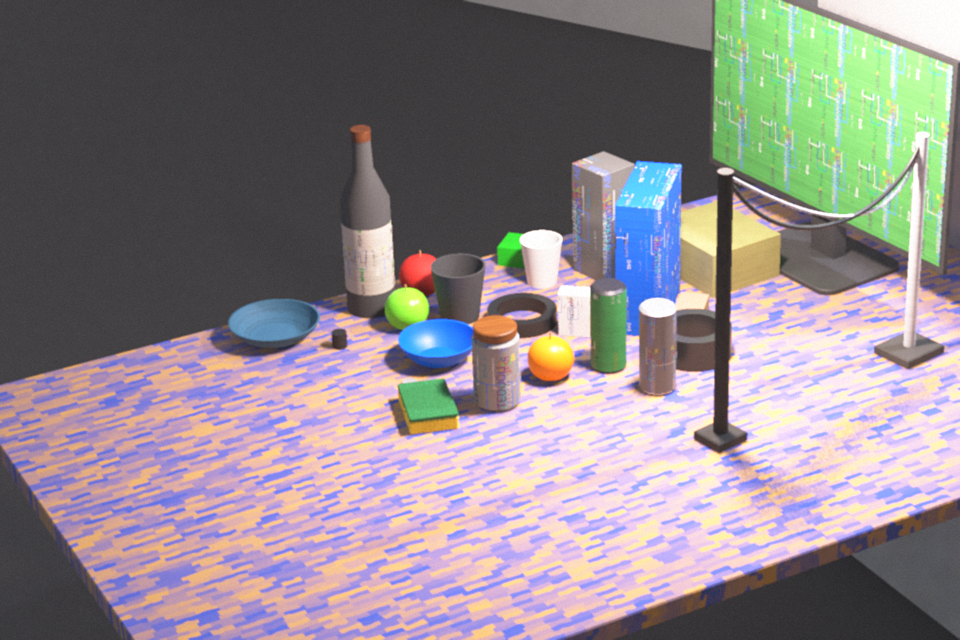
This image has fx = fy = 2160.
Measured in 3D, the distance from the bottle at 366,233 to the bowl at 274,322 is 0.2 meters.
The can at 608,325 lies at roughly 3.1 meters from the camera.
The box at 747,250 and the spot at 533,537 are 0.8 meters apart.
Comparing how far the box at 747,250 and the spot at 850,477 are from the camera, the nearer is the spot at 850,477.
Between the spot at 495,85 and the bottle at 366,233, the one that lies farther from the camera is the spot at 495,85.
